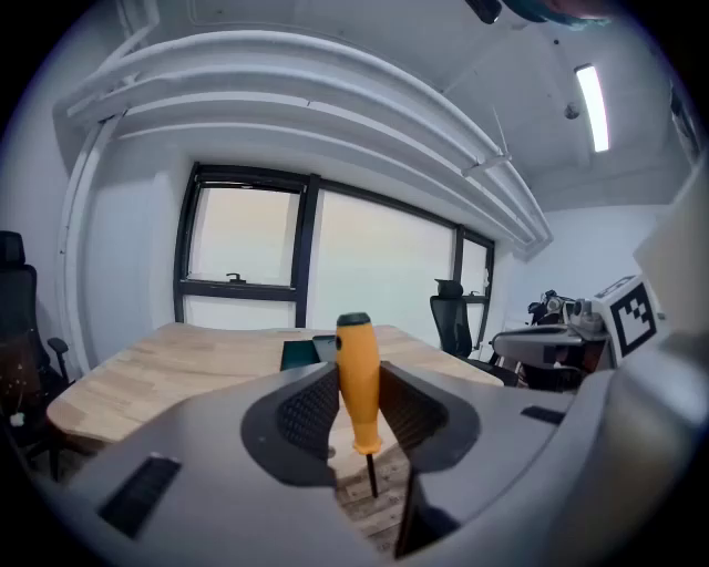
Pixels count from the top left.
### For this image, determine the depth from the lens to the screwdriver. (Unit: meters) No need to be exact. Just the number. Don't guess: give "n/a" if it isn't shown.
0.10

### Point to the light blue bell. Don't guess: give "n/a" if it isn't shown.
n/a

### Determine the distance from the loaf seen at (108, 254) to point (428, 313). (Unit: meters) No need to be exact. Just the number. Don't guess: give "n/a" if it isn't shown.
n/a

